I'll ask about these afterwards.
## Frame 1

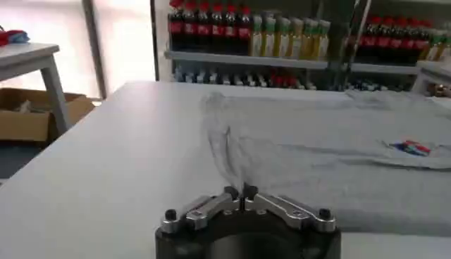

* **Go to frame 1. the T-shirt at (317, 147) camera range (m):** 0.306
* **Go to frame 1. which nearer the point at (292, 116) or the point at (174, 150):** point at (174, 150)
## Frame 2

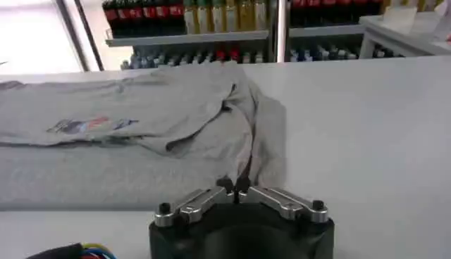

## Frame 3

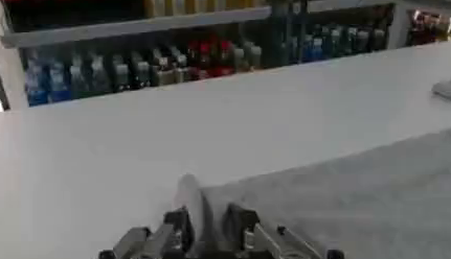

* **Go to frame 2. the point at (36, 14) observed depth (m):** 1.913
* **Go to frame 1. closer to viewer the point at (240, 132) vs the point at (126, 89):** point at (240, 132)
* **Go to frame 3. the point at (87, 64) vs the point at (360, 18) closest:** point at (87, 64)
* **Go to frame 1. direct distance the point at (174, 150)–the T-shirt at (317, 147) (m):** 0.186
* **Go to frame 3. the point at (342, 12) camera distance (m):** 1.392
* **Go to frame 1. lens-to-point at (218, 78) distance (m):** 1.373
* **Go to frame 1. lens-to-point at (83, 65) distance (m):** 1.892
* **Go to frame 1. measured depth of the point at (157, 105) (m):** 0.422
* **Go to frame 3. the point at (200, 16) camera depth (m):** 1.116
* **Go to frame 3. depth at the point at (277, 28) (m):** 1.298
